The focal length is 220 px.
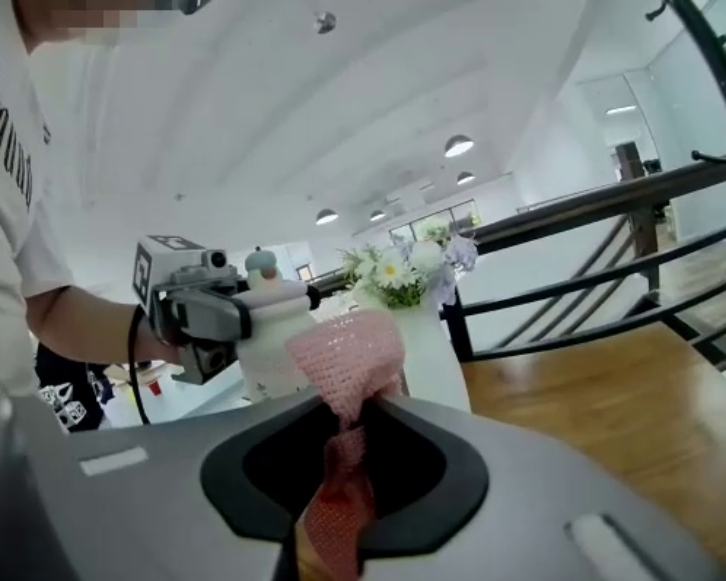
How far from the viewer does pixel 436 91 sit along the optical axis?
3.034 m

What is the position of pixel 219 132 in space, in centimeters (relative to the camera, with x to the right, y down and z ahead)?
(-215.4, -238.7, 249.6)

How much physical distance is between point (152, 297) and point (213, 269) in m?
0.069

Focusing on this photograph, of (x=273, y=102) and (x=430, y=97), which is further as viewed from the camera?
(x=430, y=97)

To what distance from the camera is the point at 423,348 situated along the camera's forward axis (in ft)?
1.004

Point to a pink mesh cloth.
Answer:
[349, 356]

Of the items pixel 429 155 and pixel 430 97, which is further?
pixel 429 155

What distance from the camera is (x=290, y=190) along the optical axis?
198.43 inches

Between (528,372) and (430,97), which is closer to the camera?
(528,372)

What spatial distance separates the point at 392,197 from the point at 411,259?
7.334 meters

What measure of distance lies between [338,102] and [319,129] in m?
0.654

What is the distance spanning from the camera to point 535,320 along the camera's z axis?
1.716m

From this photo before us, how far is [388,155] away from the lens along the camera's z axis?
15.974ft

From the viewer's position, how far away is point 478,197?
20.554 ft

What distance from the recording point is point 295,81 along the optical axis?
220.4 cm

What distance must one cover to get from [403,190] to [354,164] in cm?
231.3

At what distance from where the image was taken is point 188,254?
0.626 ft

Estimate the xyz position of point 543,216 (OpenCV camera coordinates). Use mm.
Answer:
(493, -195, 492)
